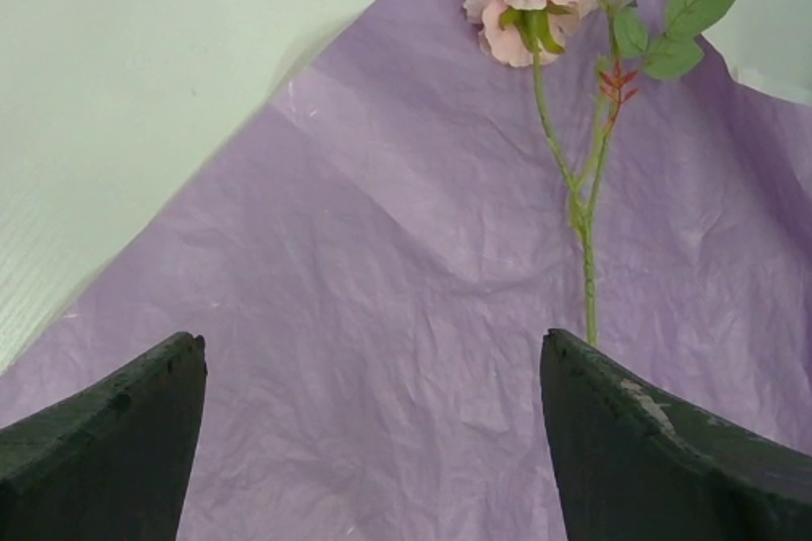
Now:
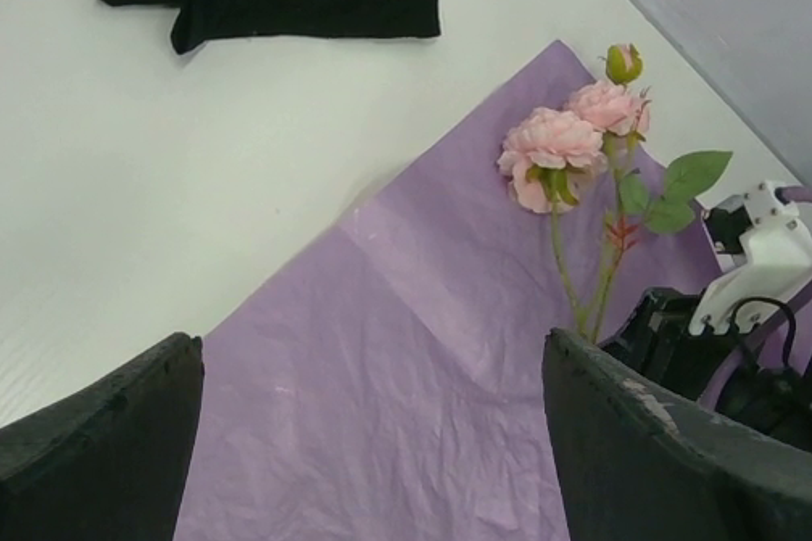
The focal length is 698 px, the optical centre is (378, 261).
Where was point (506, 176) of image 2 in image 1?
[475, 24]
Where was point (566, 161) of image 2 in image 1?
[547, 0]
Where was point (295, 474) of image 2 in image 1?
[245, 399]
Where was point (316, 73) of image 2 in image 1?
out of view
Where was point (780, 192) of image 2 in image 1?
moved
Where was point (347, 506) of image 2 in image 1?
[310, 428]
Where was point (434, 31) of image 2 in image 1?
out of view
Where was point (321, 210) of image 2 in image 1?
[248, 86]
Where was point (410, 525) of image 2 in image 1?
[385, 441]
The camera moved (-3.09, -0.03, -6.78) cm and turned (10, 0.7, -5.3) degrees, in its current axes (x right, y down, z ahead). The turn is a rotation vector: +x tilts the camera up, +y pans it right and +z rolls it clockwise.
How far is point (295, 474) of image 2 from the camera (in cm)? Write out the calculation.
Same point in image 1: (245, 399)
Lens distortion: small
With the camera's turn undone = (245, 399) rotated by (-10, -0.7, 5.3) degrees = (211, 518)
Shift in x = 211 − 295 = -84 px
Pixels from centre = 211 − 378 = -167 px
Depth = (focal length × move right − pixels from centre × move ahead) / shift = (698 × (-3.09) − (-167) × (-6.78)) / (-84) = (-2156.82 − 1132.26) / (-84) = -3289.08 / (-84) = 39.2 cm
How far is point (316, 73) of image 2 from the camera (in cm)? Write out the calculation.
Same point in image 1: out of view, so can't triangulate
Estimated depth ≈ 47.1 cm
